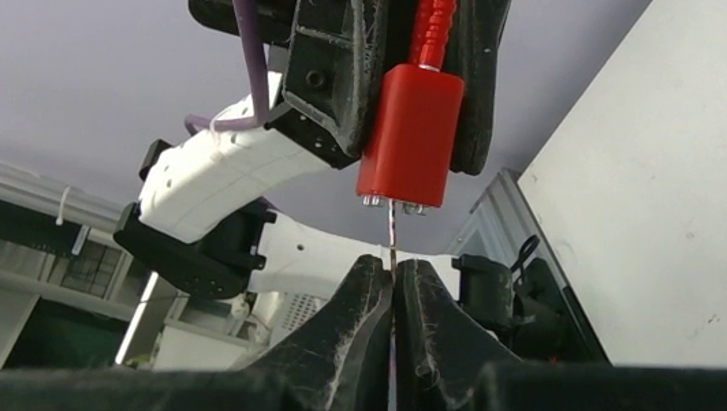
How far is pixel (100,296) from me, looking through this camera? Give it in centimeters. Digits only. 309.8
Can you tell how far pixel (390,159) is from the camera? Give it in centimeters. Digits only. 13.4
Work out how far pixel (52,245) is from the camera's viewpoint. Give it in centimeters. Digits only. 95.5
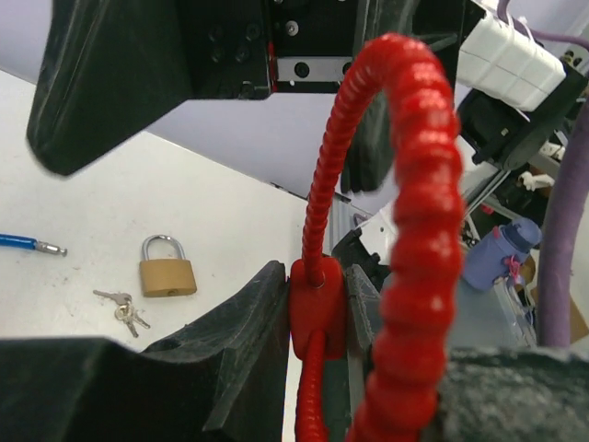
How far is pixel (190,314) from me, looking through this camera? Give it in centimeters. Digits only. 53.6
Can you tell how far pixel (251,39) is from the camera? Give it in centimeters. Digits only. 15.4
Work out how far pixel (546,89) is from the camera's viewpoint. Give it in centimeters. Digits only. 37.1
